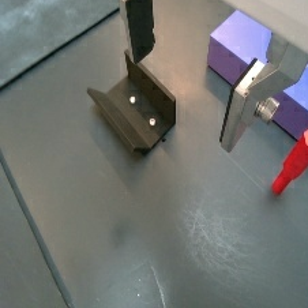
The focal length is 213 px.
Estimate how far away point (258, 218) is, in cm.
29.1
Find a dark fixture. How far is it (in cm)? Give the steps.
Pixel: (136, 112)
Edge pixels: (115, 85), (164, 136)
Apparent size = √((164 − 115)² + (136 − 85)²) = 71 px
Real size ≈ 12.2 cm
Distance = focal length × real size ÷ apparent size = 213 × 12.2 ÷ 71 = 36.6 cm
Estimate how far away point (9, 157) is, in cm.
33.4
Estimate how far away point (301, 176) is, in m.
0.317
